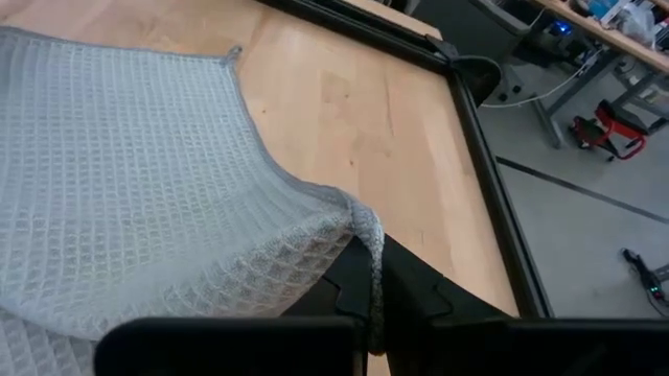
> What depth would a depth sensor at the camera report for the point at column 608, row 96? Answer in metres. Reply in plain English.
The distance from the camera to the point at column 608, row 96 comes out to 2.98 m.
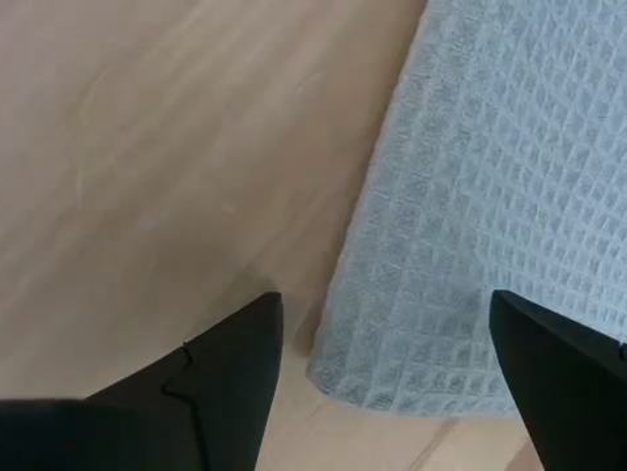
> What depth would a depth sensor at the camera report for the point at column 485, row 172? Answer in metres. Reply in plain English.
The distance from the camera to the point at column 485, row 172 comes out to 0.11 m.
